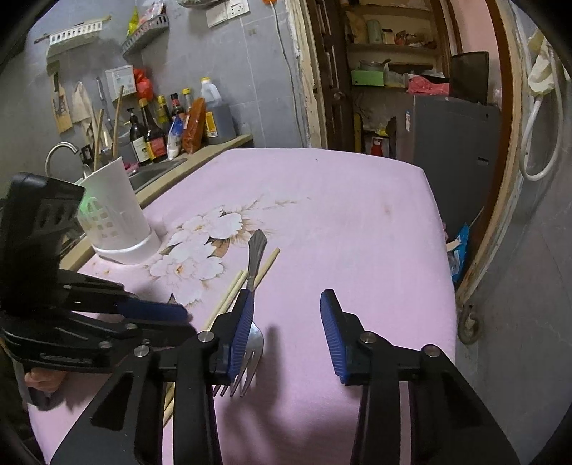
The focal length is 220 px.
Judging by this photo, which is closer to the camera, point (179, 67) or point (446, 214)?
point (179, 67)

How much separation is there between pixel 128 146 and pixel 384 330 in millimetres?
1065

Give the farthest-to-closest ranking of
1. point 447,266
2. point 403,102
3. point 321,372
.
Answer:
point 403,102 → point 447,266 → point 321,372

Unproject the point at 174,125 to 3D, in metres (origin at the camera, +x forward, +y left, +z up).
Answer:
(0.640, 0.390, 0.405)

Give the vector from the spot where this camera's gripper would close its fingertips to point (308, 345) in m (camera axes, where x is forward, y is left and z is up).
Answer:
(0.008, -0.016, -0.036)

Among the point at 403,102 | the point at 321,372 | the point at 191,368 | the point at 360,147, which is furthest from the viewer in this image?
the point at 360,147

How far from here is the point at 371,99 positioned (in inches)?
57.36

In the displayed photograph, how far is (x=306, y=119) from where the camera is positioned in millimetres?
628

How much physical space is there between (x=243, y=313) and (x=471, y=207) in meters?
1.247

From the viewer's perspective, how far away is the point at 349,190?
291mm

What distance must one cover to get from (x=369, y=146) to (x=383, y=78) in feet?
1.969

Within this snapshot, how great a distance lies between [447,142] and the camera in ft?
2.340

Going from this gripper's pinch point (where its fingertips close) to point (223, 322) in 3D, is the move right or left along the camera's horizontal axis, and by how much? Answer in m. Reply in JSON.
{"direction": "left", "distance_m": 0.028}

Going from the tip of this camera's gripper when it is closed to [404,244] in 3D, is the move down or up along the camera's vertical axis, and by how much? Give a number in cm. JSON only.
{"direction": "up", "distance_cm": 3.1}

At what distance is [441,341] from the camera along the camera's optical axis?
0.111 meters

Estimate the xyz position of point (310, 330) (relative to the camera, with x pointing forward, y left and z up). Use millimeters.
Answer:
(146, -19, -65)

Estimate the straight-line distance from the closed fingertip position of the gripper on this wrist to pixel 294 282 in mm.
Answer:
55

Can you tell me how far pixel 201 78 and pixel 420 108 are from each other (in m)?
0.903

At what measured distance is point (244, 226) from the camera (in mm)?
261

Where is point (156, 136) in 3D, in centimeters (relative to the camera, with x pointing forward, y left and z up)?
(65.5, 47.6, 38.0)

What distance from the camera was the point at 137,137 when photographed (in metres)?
0.671

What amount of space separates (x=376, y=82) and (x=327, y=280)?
174.4 centimetres

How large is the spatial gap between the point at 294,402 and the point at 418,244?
17.8 cm

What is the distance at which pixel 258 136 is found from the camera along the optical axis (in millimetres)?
724

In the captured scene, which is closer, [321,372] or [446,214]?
[321,372]

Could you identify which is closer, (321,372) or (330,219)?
(321,372)

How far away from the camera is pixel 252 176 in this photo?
0.376m
